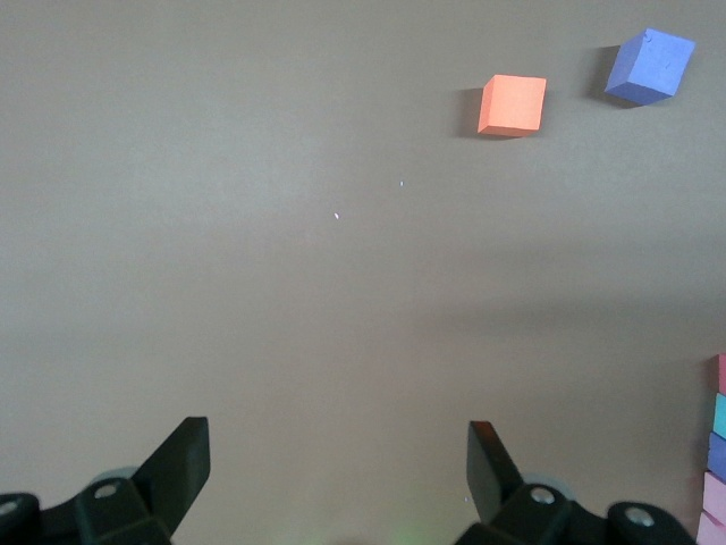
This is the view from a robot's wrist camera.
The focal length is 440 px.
> Pixel (167,144) is how far from the camera?
(A) 606 mm
(B) 190 mm
(C) 340 mm
(D) 1080 mm
(A) 606 mm
> Pixel (690,316) is how far from the camera?
(A) 624 mm
(B) 392 mm
(C) 246 mm
(A) 624 mm
> Pixel (99,219) is how far from the camera?
(A) 626 mm
(B) 381 mm
(C) 232 mm
(A) 626 mm
> Pixel (256,217) is how far from the camera?
(A) 1265 mm
(B) 303 mm
(C) 2585 mm
(D) 619 mm
(D) 619 mm
> Pixel (678,484) is how far from the camera?
(A) 314 mm
(B) 667 mm
(C) 974 mm
(D) 457 mm
(B) 667 mm
> Pixel (489,488) is how far from the camera?
(A) 60 mm
(B) 124 mm
(B) 124 mm
